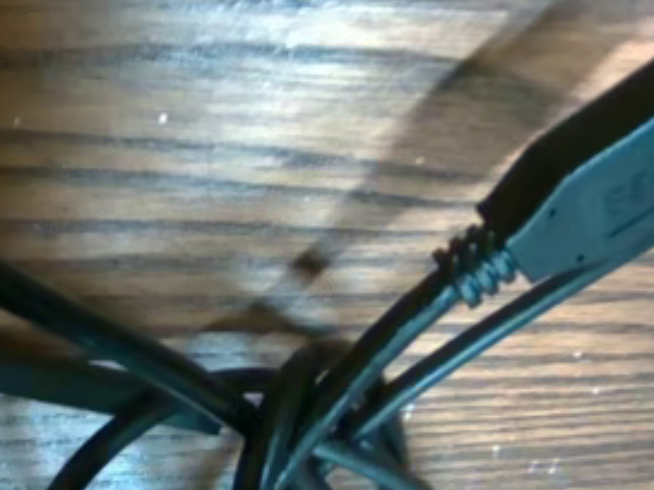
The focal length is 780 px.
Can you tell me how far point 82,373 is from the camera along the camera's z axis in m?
0.110

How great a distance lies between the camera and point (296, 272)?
0.386 feet

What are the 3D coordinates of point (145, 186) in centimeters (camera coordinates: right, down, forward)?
(-2.5, -0.8, 10.5)

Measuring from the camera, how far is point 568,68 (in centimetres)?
11.9

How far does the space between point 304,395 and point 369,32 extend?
0.165 ft

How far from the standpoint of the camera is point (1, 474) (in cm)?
11.4

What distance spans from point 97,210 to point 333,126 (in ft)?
0.113

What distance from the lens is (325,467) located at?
4.60 inches

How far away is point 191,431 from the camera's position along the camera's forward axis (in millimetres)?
122

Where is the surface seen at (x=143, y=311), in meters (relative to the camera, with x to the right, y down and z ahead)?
(-0.027, 0.010, 0.112)

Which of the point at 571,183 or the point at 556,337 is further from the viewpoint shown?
the point at 556,337

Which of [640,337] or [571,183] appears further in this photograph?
[640,337]

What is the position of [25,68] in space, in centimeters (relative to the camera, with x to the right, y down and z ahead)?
(-3.8, -2.2, 9.4)

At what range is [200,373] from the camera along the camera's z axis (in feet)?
0.369

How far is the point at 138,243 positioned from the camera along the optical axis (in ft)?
0.353

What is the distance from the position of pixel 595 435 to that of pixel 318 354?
5.9 cm

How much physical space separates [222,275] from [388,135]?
1.21 inches

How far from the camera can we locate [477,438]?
14.1cm

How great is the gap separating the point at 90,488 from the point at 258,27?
0.076 metres

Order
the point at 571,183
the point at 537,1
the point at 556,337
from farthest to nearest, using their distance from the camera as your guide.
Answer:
1. the point at 556,337
2. the point at 537,1
3. the point at 571,183

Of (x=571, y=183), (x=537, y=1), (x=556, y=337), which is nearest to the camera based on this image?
(x=571, y=183)

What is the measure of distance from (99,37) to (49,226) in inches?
1.03

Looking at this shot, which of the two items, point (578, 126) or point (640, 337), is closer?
point (578, 126)
